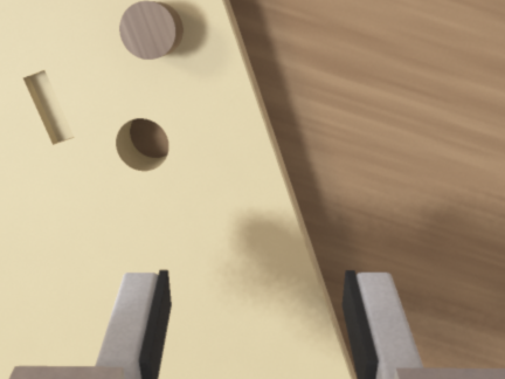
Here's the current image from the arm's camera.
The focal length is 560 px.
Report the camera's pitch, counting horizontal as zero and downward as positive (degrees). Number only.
72
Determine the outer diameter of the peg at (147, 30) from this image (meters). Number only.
0.013
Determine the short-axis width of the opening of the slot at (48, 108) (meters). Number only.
0.007
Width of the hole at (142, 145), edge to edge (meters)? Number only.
0.015
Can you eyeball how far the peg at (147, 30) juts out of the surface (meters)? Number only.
0.011
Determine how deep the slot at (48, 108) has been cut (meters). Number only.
0.004
